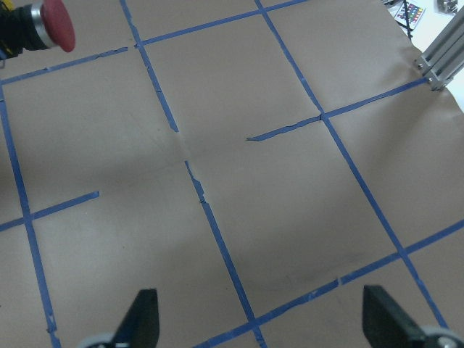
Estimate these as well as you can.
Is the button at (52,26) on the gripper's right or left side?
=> Left.
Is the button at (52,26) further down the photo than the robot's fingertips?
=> No.
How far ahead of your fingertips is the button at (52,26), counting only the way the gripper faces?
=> 8.5 cm.
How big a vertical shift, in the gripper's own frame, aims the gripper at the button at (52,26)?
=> 15.0 cm up.
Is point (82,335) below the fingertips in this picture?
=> Yes.
